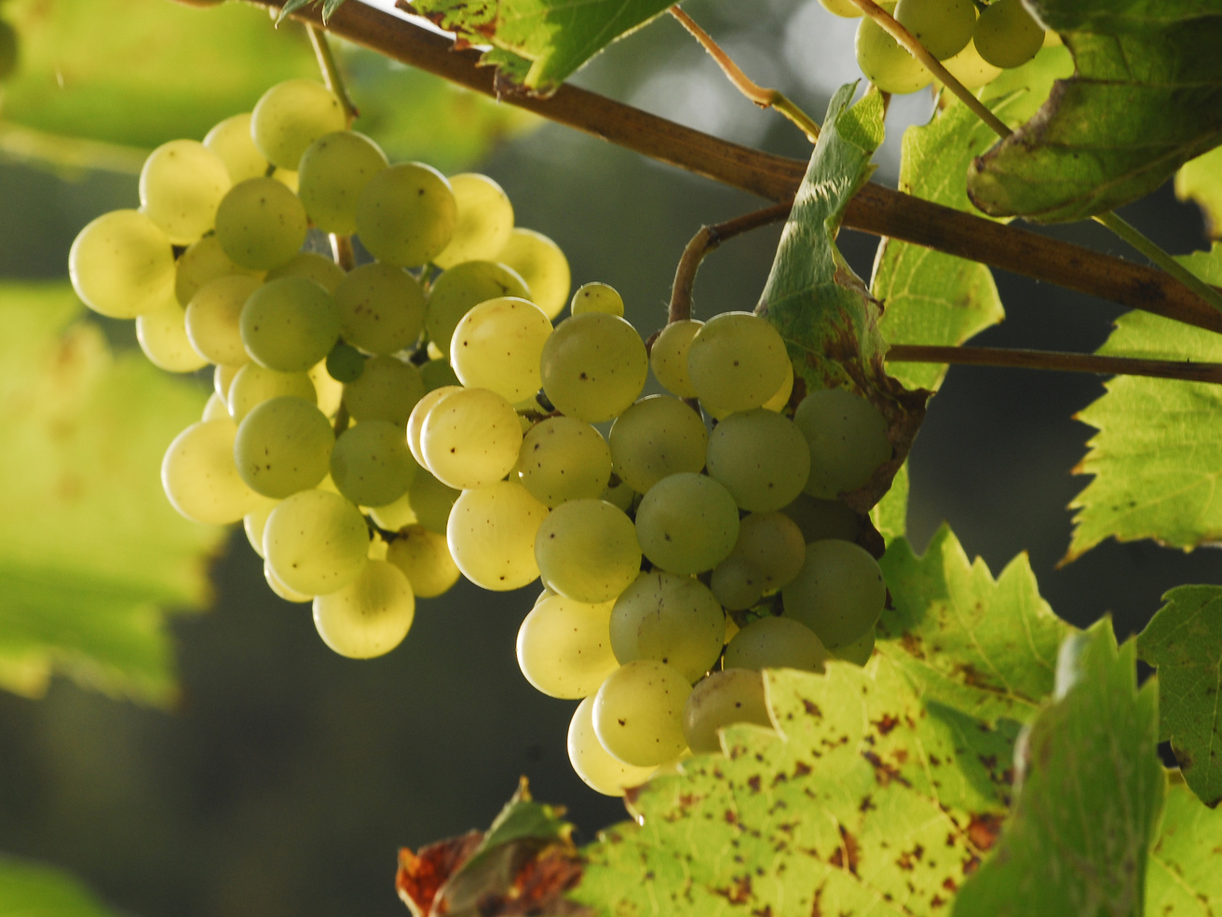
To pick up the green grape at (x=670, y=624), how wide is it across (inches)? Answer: 0.6 inches
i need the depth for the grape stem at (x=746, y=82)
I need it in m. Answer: 0.230 metres
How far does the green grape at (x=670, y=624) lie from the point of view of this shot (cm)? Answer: 19.1 centimetres
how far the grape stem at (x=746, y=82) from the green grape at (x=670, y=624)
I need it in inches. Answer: 3.4 inches
